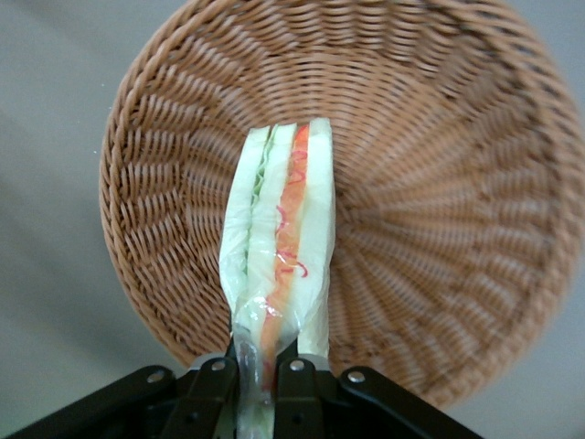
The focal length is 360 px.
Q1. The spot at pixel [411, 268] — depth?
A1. 0.253 m

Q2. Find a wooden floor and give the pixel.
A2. wooden floor not visible

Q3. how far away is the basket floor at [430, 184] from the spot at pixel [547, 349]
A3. 0.160 m

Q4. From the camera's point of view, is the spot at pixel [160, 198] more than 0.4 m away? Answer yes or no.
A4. no

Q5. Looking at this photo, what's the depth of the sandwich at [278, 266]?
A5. 0.148 m

